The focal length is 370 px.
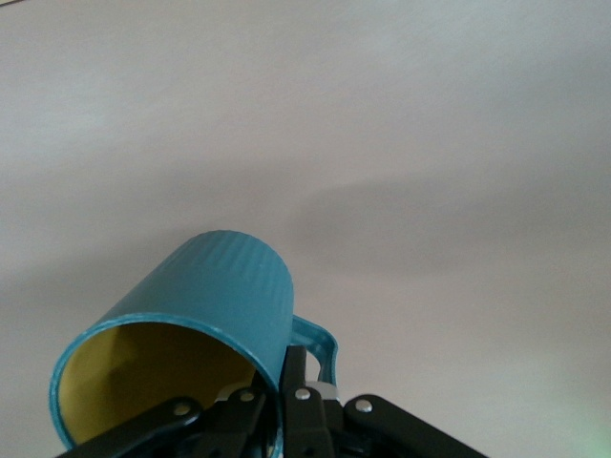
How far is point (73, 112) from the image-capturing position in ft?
0.97

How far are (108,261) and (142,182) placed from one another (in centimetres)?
8.6

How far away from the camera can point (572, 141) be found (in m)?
0.29

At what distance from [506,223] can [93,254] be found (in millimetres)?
372

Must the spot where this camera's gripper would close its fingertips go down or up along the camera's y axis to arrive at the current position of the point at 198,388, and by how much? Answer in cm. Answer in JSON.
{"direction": "down", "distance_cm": 2.5}

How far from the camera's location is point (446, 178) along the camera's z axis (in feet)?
1.01

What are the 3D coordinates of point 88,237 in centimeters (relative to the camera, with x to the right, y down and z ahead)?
(-19.9, 0.6, 33.3)

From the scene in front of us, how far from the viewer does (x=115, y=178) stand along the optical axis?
1.030 feet

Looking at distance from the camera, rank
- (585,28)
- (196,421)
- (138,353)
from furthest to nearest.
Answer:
(585,28)
(138,353)
(196,421)

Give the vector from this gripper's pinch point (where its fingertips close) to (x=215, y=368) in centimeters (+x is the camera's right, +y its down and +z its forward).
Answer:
(-4.1, 1.8, 4.4)

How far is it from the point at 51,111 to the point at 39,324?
214mm

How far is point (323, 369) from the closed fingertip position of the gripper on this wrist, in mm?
50

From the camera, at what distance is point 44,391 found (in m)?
0.40

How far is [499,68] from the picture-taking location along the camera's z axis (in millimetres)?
278

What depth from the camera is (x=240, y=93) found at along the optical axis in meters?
0.29

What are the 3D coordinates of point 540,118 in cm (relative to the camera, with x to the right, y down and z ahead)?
(18.4, -8.8, 29.0)

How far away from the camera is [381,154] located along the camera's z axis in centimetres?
30.3

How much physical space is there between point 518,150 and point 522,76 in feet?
0.18

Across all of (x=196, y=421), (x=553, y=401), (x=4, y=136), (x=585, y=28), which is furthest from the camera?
(x=553, y=401)

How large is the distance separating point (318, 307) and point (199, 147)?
179mm

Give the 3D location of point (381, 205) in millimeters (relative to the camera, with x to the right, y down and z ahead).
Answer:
(63, -21, 317)

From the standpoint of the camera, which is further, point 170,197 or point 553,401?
point 553,401

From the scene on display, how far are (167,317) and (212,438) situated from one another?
0.143 feet

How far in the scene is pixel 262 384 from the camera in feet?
0.42

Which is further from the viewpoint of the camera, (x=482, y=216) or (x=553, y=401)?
(x=553, y=401)

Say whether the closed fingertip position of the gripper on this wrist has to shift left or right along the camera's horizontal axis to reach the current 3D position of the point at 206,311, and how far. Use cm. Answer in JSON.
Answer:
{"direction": "left", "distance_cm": 2.4}

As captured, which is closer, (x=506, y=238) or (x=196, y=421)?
(x=196, y=421)
